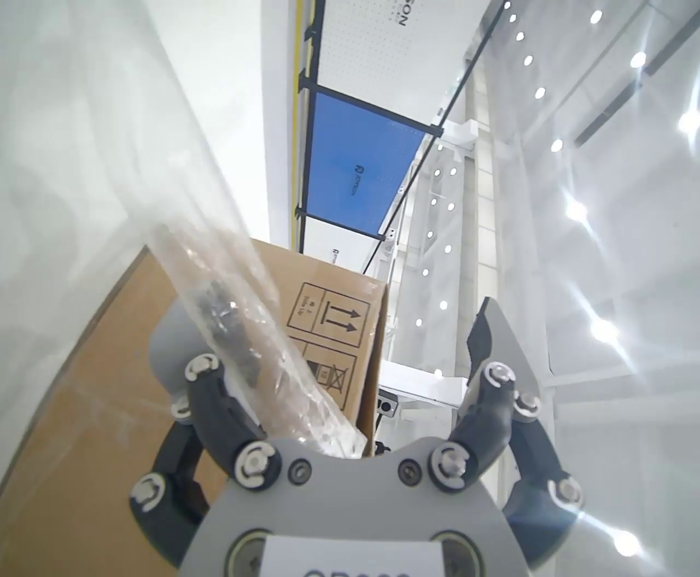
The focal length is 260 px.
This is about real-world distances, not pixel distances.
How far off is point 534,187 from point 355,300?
718.4 cm

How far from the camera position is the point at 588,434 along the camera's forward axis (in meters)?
3.77

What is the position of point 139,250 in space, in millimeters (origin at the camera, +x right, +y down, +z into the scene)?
(-140, -24, 161)

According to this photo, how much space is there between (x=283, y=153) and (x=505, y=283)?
559.2 centimetres

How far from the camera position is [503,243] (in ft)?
20.11

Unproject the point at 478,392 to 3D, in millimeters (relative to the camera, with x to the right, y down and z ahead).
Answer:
(36, 31, 78)

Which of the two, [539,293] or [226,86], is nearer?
[226,86]

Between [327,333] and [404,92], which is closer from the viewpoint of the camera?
[327,333]

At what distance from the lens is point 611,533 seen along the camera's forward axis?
2.98 m

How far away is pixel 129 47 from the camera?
10.7 cm

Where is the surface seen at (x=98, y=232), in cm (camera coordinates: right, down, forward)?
(-13.6, -2.9, 12.9)

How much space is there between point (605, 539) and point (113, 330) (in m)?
5.69

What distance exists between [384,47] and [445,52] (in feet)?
1.29

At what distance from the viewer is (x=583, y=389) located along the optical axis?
4060 mm

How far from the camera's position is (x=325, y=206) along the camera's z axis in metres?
2.96

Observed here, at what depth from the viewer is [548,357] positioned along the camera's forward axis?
186.57 inches

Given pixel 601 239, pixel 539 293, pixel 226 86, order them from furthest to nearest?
pixel 539 293
pixel 601 239
pixel 226 86

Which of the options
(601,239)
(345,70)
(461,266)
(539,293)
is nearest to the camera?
(345,70)

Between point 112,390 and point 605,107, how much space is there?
705.5 centimetres

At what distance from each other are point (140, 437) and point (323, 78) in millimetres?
2391

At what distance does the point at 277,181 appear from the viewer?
2.15m

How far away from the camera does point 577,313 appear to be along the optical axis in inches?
175.60

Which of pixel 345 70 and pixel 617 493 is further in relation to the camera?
pixel 617 493
